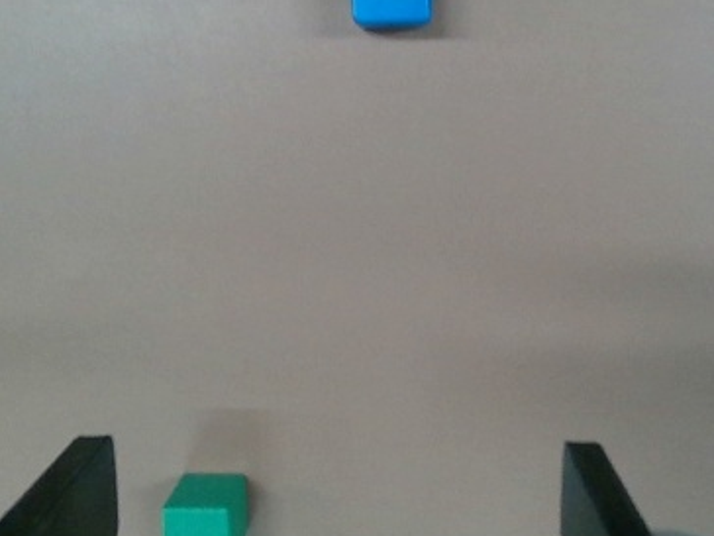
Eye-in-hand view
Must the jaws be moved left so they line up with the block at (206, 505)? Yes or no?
yes
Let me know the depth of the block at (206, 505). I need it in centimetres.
55.2 centimeters
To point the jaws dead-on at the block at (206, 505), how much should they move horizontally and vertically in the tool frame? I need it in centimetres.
left by 12.5 centimeters / down by 21.9 centimeters
